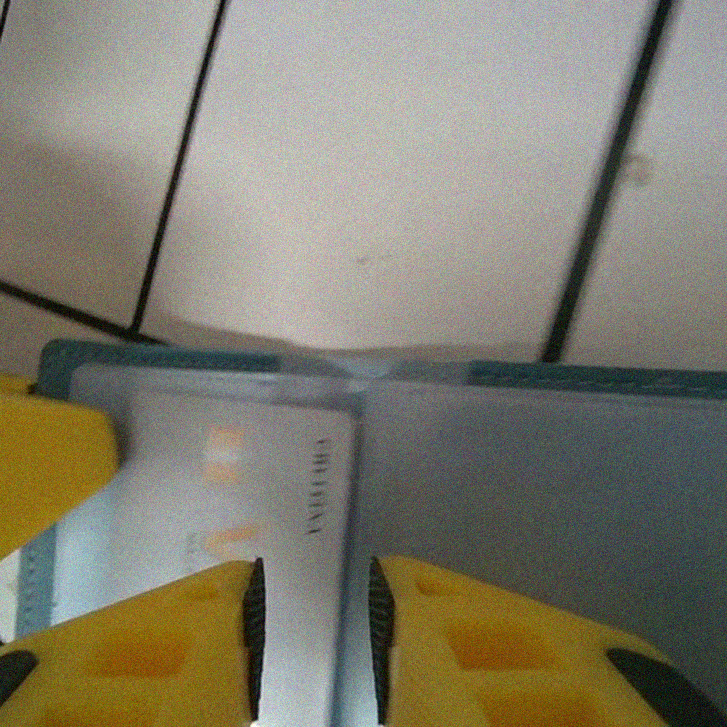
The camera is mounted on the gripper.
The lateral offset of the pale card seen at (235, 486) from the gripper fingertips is 1.6 cm to the left.
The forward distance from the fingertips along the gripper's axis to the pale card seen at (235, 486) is 2.9 cm.
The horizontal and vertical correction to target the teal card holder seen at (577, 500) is 4.1 cm to the right and 1.1 cm up.
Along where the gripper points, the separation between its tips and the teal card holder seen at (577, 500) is 0.8 cm.
